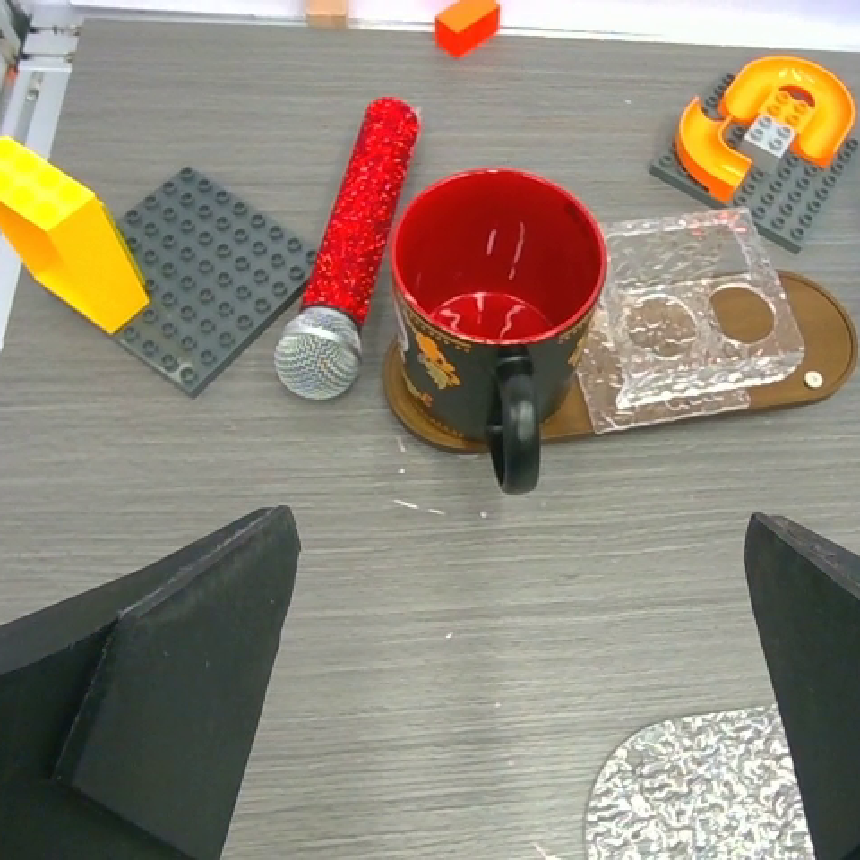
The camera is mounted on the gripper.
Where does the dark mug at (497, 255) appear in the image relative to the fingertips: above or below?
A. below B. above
B.
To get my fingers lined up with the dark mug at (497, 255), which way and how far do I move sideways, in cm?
left by 1.6 cm
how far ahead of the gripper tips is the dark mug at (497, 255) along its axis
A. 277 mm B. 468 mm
A.
